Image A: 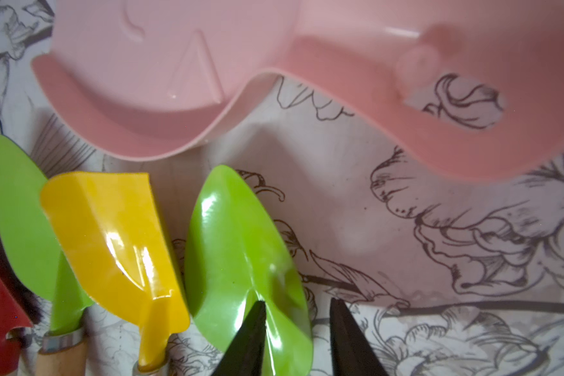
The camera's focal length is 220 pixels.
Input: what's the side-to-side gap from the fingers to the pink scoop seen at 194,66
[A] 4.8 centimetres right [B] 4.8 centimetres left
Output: [B] 4.8 centimetres left
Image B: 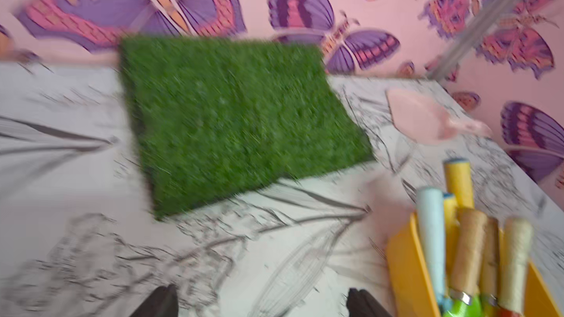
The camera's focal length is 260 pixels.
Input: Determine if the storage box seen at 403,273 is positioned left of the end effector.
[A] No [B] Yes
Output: [A] No
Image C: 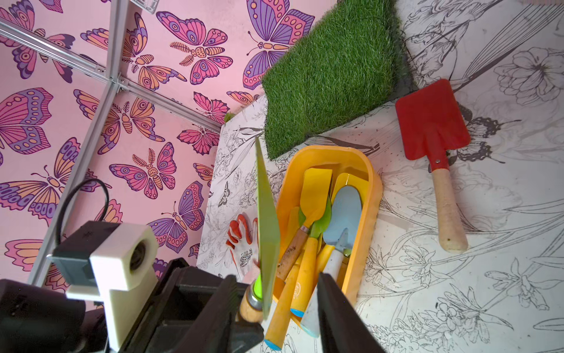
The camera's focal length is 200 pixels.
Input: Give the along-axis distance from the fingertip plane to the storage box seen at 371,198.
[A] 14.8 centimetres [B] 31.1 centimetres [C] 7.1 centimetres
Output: [A] 14.8 centimetres
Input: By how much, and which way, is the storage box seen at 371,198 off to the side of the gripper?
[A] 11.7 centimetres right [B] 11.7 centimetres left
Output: [A] 11.7 centimetres right
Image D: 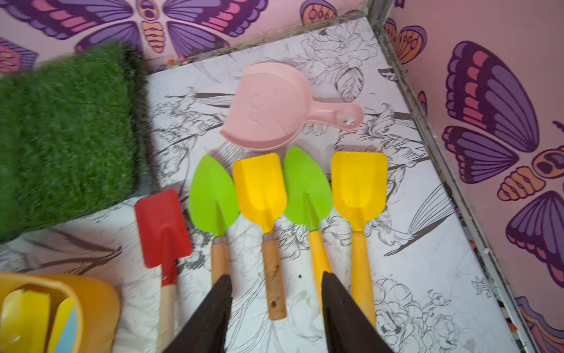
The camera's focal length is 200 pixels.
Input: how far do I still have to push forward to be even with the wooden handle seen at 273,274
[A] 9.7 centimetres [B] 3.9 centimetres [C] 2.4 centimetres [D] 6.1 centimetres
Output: [A] 9.7 centimetres
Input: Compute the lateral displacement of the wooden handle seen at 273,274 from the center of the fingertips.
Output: 0.5 centimetres left.
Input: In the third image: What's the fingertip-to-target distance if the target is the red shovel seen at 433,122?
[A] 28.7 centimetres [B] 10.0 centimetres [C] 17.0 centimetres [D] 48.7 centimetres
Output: [A] 28.7 centimetres
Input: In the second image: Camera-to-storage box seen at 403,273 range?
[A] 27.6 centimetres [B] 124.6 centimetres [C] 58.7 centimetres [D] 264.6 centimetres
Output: [A] 27.6 centimetres
